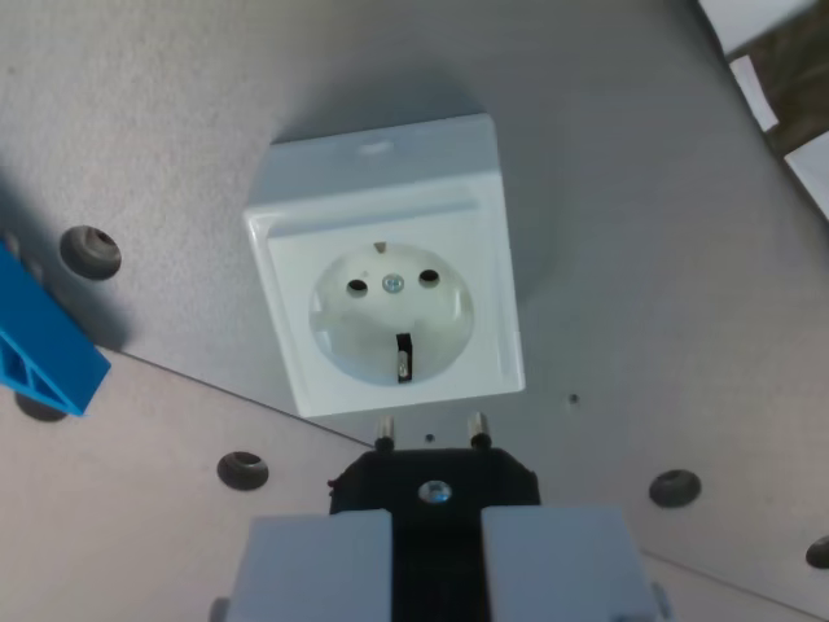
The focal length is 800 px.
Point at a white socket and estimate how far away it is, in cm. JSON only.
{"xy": [378, 226], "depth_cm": 18.0}
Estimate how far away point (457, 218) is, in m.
0.180
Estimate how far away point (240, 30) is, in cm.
20.6
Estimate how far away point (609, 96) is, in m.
0.214
